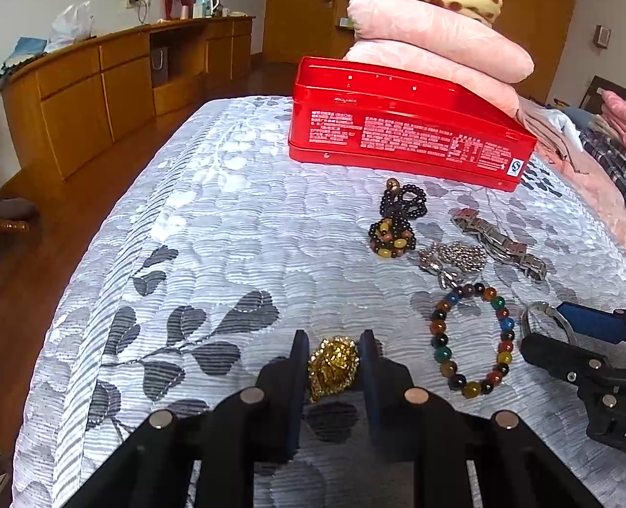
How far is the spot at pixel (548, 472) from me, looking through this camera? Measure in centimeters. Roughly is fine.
about 4 centimeters
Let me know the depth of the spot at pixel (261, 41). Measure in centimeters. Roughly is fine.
about 329 centimeters
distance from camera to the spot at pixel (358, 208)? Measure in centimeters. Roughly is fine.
about 22 centimeters
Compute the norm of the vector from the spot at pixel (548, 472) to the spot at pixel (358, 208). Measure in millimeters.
about 197 millimeters
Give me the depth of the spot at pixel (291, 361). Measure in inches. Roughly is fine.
about 4 inches
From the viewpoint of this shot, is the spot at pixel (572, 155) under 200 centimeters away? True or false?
true
